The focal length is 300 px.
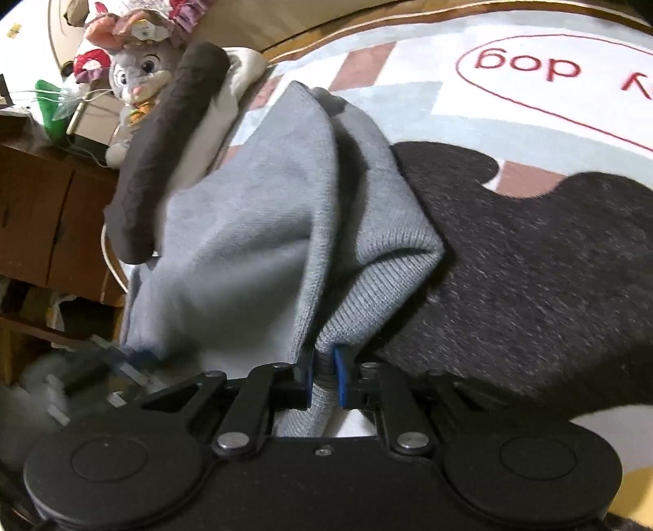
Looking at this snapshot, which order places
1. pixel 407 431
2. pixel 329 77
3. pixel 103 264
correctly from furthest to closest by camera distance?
pixel 103 264, pixel 329 77, pixel 407 431

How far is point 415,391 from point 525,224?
4.17 inches

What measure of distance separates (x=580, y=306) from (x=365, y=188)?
0.122 m

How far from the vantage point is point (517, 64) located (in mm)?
136

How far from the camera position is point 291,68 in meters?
0.350

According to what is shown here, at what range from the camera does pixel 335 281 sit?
0.145m

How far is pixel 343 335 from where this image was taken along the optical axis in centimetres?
13.6

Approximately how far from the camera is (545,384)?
10.3cm

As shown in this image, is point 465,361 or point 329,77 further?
point 329,77

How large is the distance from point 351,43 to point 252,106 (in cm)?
19.0

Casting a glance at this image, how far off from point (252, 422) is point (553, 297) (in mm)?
132

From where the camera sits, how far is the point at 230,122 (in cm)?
41.5

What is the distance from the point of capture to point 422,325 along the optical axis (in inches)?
6.02

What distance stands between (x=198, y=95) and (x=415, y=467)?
48.4cm

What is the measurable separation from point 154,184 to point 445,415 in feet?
1.468

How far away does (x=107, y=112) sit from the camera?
0.663 m

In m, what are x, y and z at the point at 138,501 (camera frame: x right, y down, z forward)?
(-0.031, 0.036, 0.035)

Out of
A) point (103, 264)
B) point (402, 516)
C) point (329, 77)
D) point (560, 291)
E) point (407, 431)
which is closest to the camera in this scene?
point (402, 516)

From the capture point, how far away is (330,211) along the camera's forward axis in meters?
0.140

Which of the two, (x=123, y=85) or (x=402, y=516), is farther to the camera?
(x=123, y=85)

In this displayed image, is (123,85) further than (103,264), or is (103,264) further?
(103,264)

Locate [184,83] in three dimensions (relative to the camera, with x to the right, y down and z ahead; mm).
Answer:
(-206, -299, 341)

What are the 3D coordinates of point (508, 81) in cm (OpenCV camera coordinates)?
(12.2, -13.7, 14.1)
